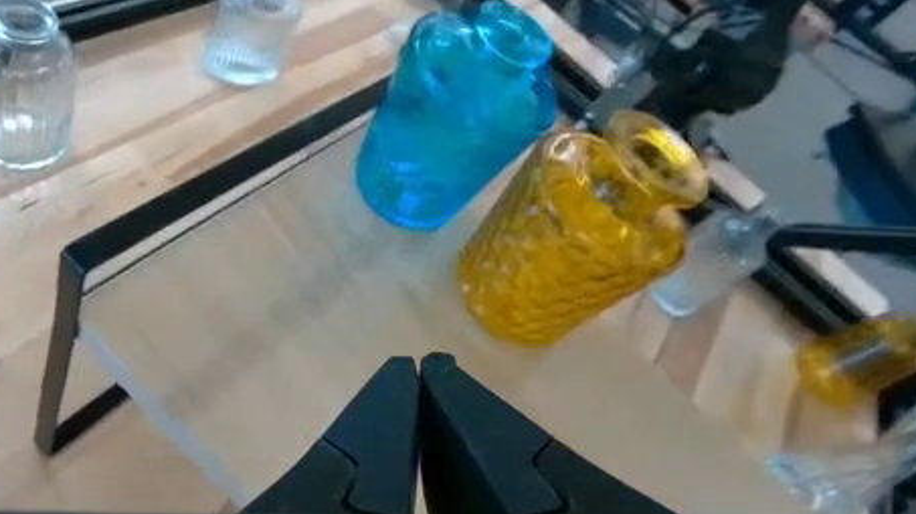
[request] In the image, does the blue vase at (470, 104) appear up or down from the yellow vase at (583, 235)? Answer in JSON.
[reply] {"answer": "up"}
[request] Would the blue vase at (470, 104) turn out too wide for fingers spreading to 6 in? Answer in JSON.
[reply] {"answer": false}
[request] Is the yellow vase at (583, 235) less than 4.1 in wide from edge to edge? Answer in JSON.
[reply] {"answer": true}
